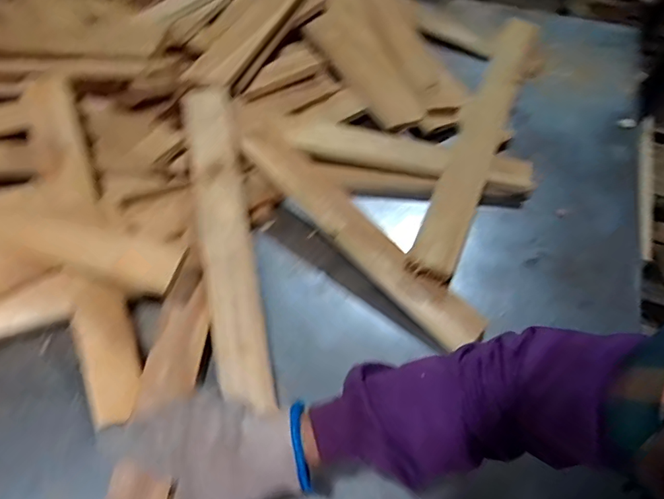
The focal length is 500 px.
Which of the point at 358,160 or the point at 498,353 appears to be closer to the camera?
the point at 498,353

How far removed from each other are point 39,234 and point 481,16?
3.119 feet

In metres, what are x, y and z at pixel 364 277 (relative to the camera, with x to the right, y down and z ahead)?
(0.042, 0.039, 0.673)

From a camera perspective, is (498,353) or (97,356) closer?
(498,353)

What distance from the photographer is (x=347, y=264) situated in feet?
2.253

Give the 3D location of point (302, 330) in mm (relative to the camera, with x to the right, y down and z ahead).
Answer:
(-40, 108, 655)

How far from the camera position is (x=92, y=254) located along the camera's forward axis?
1.897ft

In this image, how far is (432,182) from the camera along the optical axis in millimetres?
778

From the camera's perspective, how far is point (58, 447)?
518 mm

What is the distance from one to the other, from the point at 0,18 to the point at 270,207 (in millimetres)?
759

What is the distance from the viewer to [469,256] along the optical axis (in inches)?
28.73

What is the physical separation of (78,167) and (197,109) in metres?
0.195

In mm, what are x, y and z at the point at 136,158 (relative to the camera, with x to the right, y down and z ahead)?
(-287, -132, 715)

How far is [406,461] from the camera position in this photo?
1.252ft

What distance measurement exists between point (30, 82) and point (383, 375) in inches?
27.01

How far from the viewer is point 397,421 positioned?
1.241ft

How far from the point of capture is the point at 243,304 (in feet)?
1.921

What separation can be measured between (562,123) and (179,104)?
611 millimetres

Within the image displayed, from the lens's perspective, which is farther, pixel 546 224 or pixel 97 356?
pixel 546 224

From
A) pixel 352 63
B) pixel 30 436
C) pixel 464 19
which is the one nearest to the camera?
pixel 30 436

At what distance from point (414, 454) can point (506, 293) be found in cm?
38.3

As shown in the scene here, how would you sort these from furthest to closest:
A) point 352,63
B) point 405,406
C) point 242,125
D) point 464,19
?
point 464,19, point 352,63, point 242,125, point 405,406

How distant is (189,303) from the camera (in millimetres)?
585
